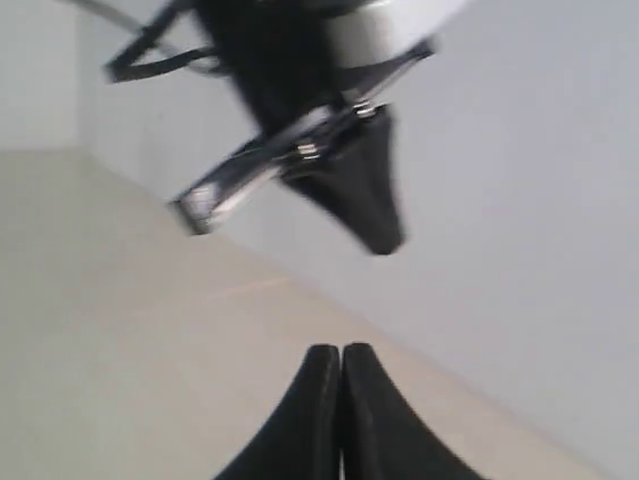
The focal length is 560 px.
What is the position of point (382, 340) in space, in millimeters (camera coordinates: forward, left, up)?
(943, -105, -168)

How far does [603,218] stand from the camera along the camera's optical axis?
60.9 cm

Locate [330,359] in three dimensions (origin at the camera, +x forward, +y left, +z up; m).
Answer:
(0.107, -0.002, -0.023)

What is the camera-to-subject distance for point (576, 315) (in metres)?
0.658

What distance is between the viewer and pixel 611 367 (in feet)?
2.092

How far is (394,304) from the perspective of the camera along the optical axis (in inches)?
35.60

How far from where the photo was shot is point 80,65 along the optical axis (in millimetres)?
1661

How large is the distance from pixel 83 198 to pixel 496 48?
1221 mm

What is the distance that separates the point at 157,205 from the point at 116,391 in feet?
2.783

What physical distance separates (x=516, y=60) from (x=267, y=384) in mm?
533

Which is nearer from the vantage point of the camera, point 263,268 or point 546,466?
point 546,466

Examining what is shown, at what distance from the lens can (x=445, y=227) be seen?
31.00 inches

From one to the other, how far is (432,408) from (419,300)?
162 millimetres

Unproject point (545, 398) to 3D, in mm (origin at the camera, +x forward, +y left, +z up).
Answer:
(718, -288, -202)

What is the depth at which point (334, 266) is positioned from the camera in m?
1.010

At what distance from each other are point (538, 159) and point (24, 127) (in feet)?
4.900

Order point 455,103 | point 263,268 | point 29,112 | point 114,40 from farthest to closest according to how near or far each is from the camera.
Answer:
point 29,112 → point 114,40 → point 263,268 → point 455,103

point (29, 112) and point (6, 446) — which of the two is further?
point (29, 112)

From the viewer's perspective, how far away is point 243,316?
98.2cm

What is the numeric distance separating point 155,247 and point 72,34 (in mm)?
773

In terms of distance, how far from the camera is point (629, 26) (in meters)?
0.549

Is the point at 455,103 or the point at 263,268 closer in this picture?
the point at 455,103

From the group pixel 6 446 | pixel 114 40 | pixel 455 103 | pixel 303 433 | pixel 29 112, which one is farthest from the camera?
pixel 29 112
